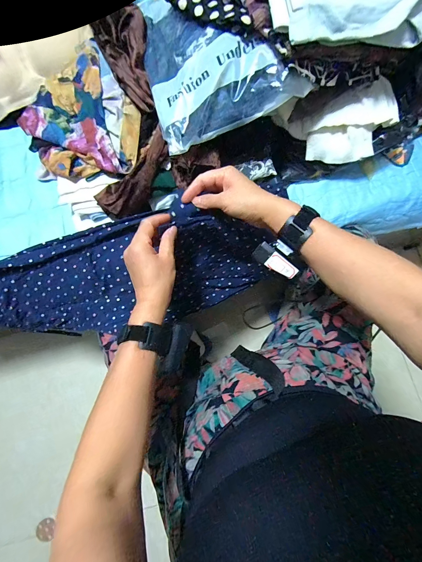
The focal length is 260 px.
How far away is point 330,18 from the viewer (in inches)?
13.40

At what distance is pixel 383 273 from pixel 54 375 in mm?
1094

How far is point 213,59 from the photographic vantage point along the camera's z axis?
40.4cm

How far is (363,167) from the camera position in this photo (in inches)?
21.92

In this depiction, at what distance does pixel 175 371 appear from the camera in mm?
479

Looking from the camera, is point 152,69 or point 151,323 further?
point 152,69

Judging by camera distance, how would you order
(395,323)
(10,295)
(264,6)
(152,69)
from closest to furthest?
(395,323) < (264,6) < (152,69) < (10,295)

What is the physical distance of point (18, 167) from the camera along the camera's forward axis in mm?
576

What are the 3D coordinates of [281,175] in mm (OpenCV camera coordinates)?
(148, -222, 556)

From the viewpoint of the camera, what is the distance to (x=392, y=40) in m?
0.384

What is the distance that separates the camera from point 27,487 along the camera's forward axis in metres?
0.905

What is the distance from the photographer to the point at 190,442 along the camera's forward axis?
37.0cm

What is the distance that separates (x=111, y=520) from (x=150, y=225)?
1.069ft

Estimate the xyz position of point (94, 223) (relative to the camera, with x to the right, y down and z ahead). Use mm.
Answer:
(-230, -113, 526)

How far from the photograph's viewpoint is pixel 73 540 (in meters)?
0.208

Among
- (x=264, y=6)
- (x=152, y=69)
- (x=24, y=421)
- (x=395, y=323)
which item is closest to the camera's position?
(x=395, y=323)

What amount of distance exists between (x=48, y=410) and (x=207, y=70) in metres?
1.114

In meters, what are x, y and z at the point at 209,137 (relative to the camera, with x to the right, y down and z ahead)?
(-0.002, -0.240, 0.442)

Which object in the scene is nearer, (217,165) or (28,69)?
(217,165)

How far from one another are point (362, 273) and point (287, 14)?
0.338m

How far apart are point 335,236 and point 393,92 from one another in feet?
1.216

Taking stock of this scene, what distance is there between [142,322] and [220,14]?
18.35 inches
